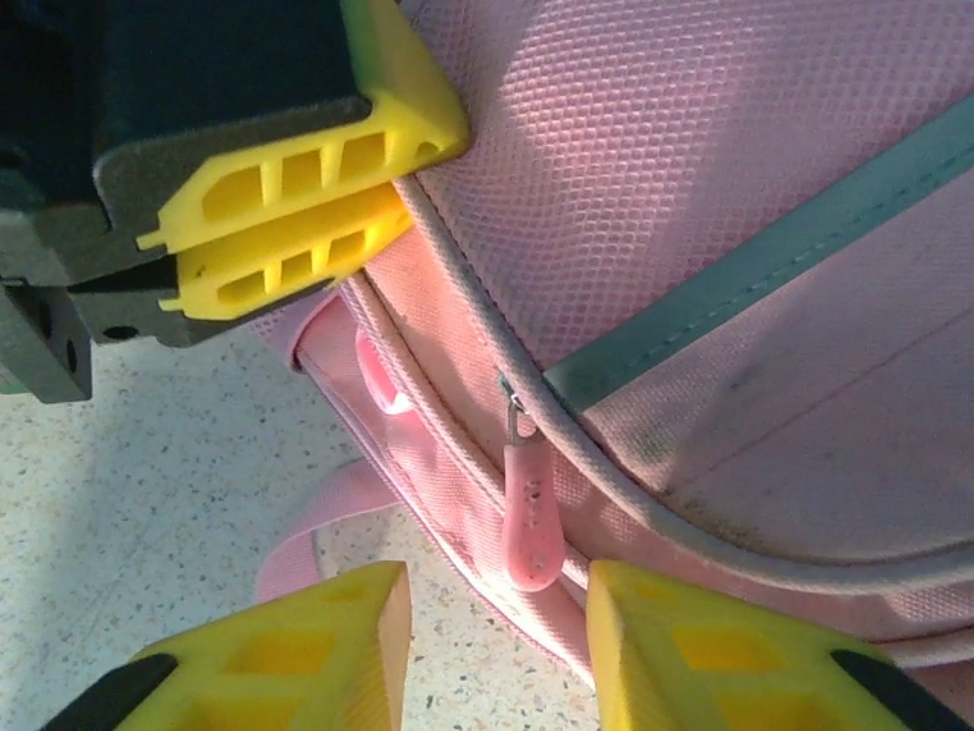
Q1. In the image, does the gripper appear to the left of the teal strip seen at (x=802, y=227)? Return a boolean.
A1. true

Q2. Is the backpack seen at (x=661, y=335) within a 3 cm straight-line reach from the fingertips of the gripper? Return a boolean.
A2. false

Q3. Is 3 cm forward too far, in the sense that the gripper's fingertips would go past the teal strip seen at (x=802, y=227)? Return a boolean.
A3. true

